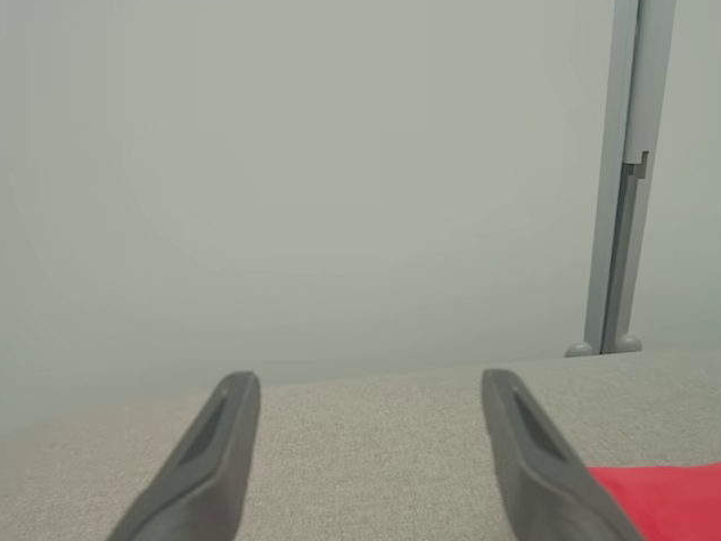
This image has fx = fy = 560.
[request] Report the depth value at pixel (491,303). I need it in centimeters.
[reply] Approx. 77.6 centimeters.
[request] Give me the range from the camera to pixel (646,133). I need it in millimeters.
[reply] Approx. 730 millimeters.
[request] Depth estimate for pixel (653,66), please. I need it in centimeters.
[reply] Approx. 71.0 centimeters.
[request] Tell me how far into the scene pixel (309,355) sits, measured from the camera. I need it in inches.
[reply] Approx. 30.8 inches.
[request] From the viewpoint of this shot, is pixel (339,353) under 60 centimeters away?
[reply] No.
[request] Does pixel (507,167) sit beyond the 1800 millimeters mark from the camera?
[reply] No.
